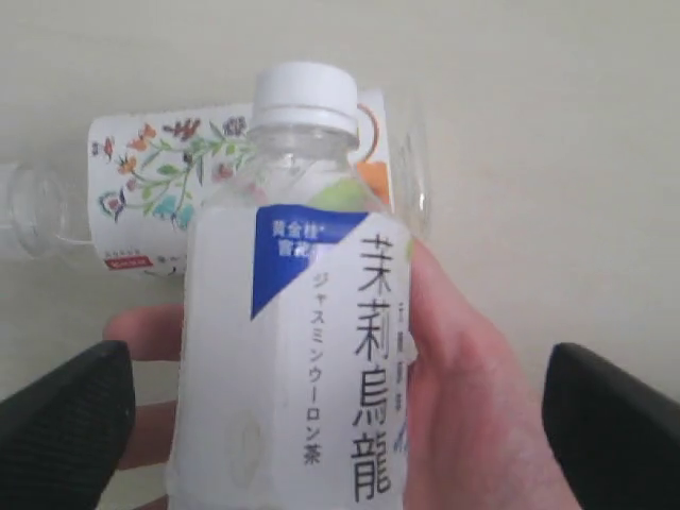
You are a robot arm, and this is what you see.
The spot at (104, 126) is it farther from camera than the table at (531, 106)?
No

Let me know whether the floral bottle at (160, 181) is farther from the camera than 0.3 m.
No

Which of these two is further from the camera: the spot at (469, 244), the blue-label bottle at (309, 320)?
The spot at (469, 244)

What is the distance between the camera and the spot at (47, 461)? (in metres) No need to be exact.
About 0.09 m

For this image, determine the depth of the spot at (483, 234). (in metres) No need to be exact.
About 0.25 m

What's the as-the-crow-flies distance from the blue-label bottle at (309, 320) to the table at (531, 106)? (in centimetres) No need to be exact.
About 20 cm

